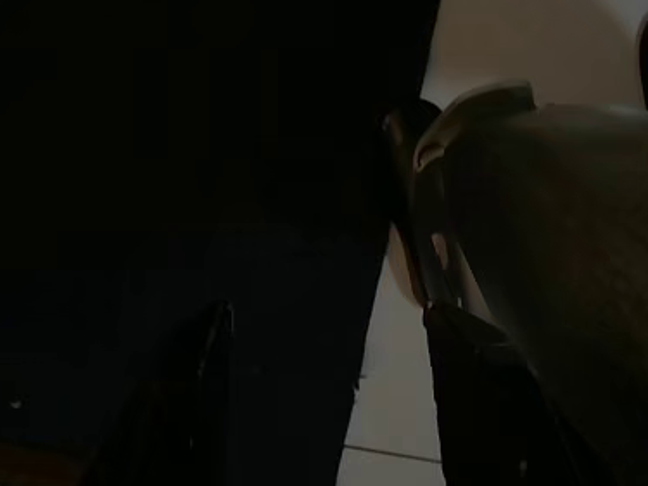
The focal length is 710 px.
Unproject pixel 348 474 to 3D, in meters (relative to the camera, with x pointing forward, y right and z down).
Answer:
(0.635, 0.021, 0.206)

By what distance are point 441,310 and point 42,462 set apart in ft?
1.692

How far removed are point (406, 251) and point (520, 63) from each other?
0.172 m

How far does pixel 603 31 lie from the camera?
561mm

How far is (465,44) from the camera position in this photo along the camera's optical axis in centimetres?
55.4

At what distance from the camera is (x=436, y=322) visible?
10.6cm

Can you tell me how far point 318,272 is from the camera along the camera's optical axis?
0.588m

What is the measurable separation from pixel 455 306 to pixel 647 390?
0.029 meters

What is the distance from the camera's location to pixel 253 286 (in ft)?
1.929

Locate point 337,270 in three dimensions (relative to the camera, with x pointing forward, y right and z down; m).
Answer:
(0.588, 0.011, 0.023)

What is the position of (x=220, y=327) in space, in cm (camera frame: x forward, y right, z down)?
(9.8, -1.4, 1.2)

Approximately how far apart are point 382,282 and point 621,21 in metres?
0.274

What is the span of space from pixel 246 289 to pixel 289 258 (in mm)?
45

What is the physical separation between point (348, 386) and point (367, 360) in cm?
2.9

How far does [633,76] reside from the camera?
574 millimetres

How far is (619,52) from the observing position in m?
0.567

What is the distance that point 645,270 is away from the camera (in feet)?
0.368

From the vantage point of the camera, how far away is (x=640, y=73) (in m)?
0.574
